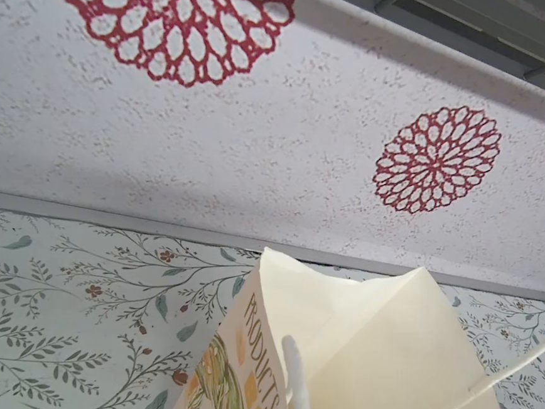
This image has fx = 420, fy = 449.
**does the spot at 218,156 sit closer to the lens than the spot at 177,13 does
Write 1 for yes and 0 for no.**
0

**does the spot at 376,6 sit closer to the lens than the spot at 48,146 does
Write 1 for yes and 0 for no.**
1

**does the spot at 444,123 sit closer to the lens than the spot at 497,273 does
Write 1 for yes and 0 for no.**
1

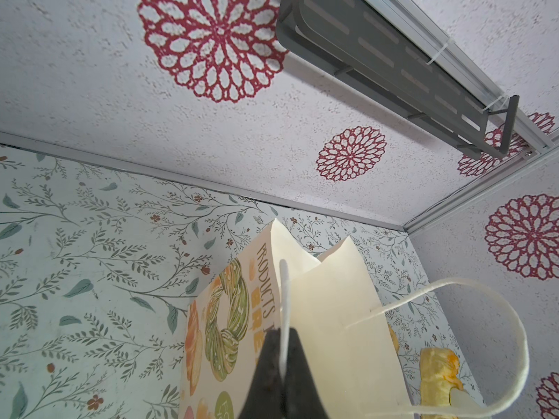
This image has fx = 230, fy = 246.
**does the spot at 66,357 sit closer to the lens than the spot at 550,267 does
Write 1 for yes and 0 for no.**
1

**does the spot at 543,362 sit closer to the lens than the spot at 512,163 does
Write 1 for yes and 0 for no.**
1

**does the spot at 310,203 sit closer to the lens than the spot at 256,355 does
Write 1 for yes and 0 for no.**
0

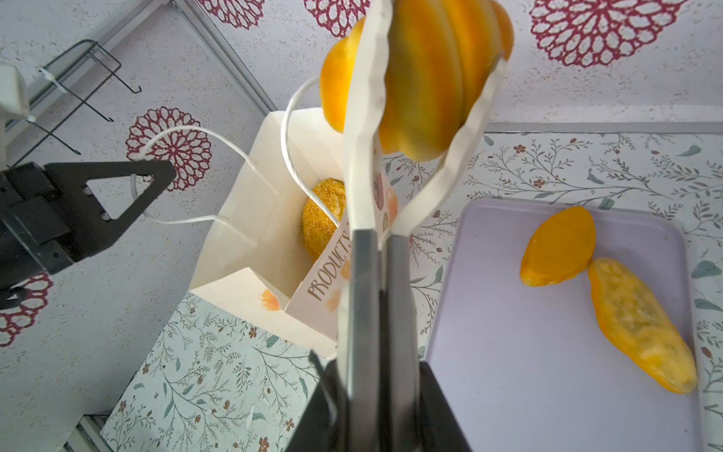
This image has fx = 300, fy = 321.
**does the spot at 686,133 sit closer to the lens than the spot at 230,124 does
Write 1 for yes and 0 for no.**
1

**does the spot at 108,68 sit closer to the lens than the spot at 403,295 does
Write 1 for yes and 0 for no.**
0

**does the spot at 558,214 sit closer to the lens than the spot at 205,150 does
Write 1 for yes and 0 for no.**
1

